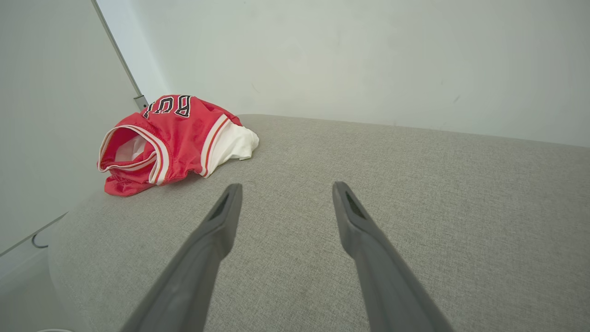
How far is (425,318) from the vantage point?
0.052m

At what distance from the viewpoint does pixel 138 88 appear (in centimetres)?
102.1

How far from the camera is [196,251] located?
72 mm

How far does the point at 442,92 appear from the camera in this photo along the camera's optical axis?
1.631 ft

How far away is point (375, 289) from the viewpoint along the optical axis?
6.5cm

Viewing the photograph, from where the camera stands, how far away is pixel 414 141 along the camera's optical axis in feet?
1.115

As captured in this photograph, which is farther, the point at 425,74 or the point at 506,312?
the point at 425,74

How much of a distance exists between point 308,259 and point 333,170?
0.134m

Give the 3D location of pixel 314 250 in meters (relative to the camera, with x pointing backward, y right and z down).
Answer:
(-0.216, 0.017, 0.064)

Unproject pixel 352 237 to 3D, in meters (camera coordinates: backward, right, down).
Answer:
(-0.084, 0.021, 0.020)

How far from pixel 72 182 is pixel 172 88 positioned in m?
0.594

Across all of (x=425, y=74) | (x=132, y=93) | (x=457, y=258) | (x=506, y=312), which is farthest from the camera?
(x=132, y=93)

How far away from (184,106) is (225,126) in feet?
0.293

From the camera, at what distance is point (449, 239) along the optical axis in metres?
0.196

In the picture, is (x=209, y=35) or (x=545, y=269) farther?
(x=209, y=35)

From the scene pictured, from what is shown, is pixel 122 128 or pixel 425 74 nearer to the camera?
pixel 122 128

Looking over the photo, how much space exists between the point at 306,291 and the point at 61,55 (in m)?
1.221

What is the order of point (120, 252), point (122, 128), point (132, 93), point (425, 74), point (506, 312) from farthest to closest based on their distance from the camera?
point (132, 93) → point (425, 74) → point (122, 128) → point (120, 252) → point (506, 312)

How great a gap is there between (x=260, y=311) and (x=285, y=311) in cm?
2.2

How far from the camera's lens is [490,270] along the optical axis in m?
0.169

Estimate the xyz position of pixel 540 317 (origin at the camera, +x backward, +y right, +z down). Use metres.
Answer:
(-0.140, 0.165, 0.090)

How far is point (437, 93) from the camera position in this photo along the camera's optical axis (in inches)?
19.80

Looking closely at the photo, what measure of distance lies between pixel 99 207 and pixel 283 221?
348mm
